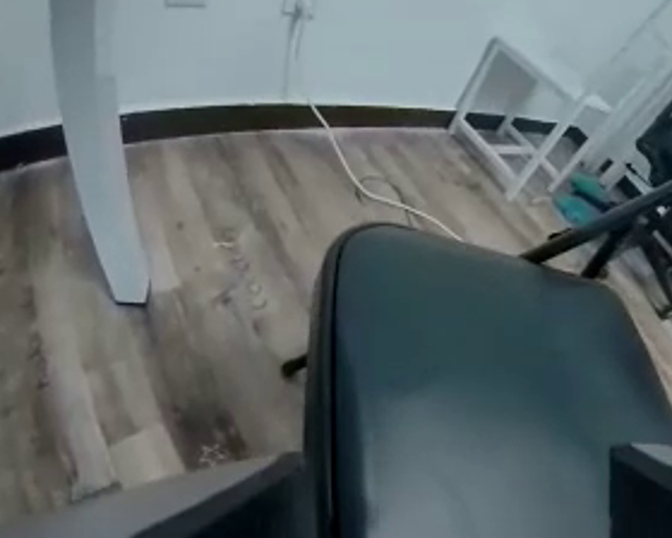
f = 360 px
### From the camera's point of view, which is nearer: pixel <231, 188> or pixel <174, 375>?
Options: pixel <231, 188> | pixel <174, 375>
pixel <174, 375>

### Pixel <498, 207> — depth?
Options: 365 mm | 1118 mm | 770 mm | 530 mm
1118 mm

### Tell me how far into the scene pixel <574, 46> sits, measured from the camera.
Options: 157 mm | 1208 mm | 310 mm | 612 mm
1208 mm

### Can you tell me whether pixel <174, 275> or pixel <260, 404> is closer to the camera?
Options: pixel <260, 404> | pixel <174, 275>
pixel <260, 404>

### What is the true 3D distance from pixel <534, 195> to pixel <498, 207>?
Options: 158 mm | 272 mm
272 mm

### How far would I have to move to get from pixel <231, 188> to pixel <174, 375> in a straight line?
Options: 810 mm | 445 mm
445 mm

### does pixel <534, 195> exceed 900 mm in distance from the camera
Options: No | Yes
Yes

